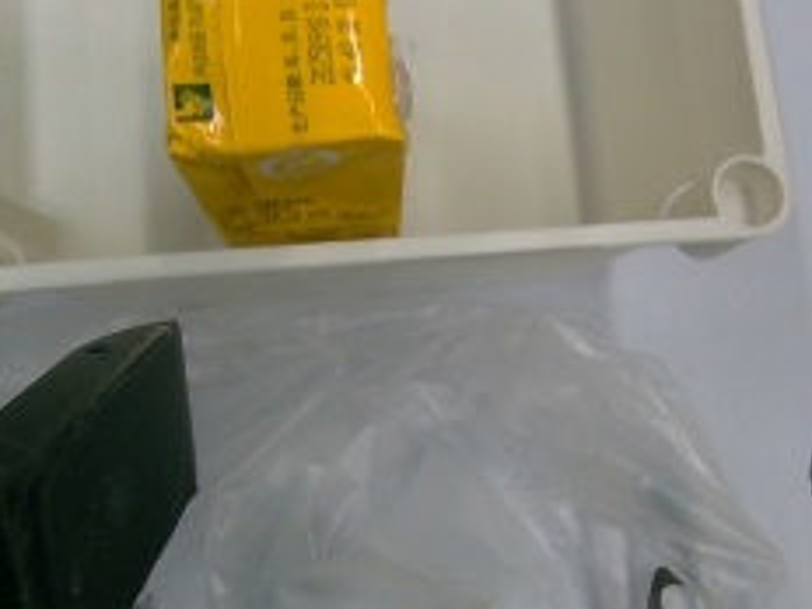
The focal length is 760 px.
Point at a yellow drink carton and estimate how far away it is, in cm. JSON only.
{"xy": [278, 75], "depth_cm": 12.8}
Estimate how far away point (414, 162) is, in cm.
24.1
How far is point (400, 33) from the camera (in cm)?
24.9
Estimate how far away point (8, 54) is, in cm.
22.9
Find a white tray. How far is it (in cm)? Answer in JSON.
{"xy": [579, 19], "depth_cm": 25.1}
